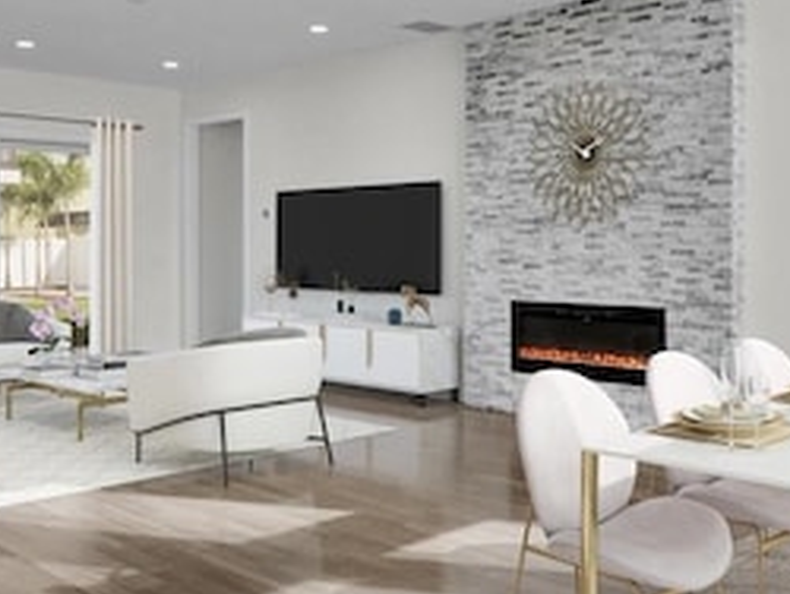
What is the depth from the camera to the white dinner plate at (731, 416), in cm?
258.8
